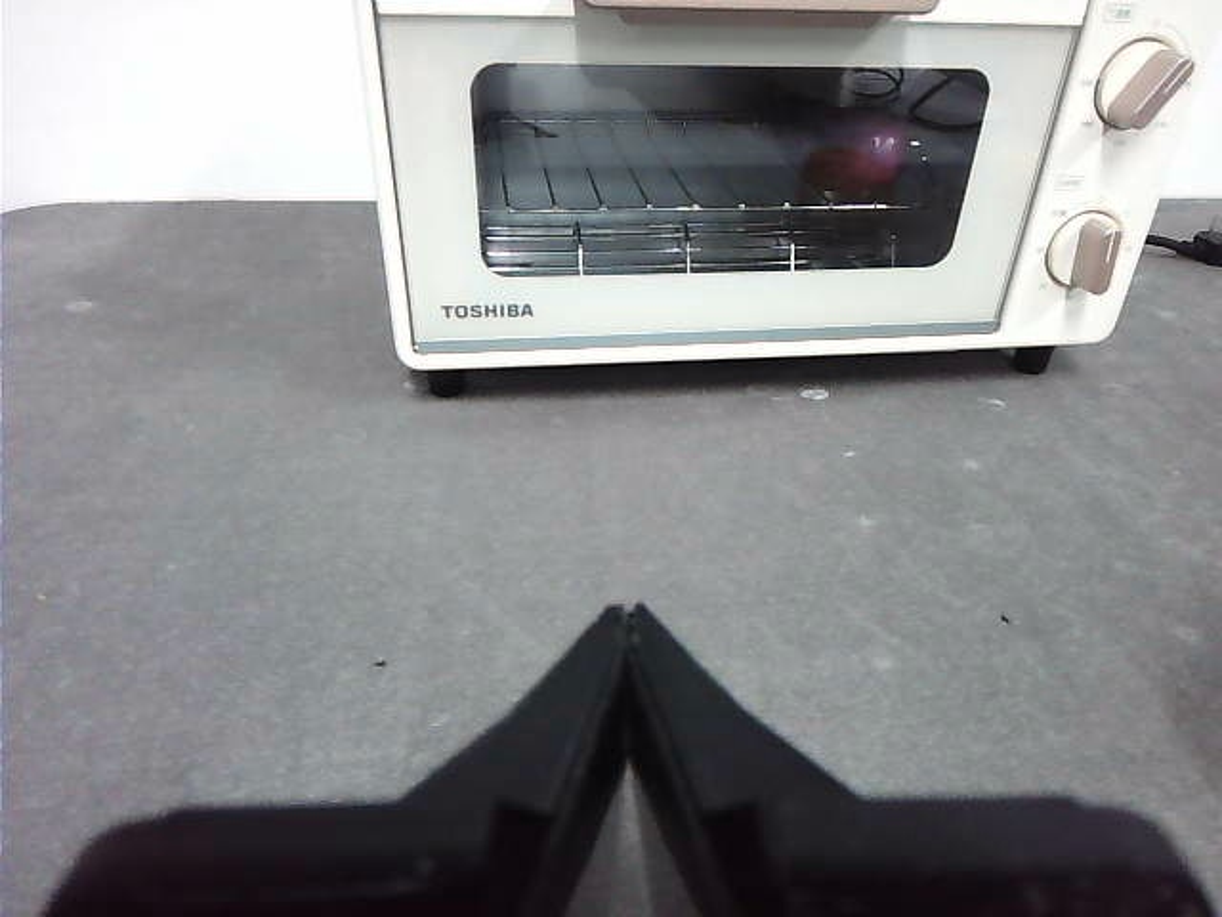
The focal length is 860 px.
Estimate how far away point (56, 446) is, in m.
0.389
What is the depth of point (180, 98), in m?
0.665
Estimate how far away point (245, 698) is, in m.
0.273
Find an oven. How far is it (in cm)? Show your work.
Pixel: (999, 230)
Opposite edges: (380, 185), (1158, 185)
Apparent span = 1158 - 380 = 778 px
Real span ≈ 35.0 cm
Distance from the camera = focal length * real span / apparent span = 860 * 35.0 / 778 = 38.7 cm
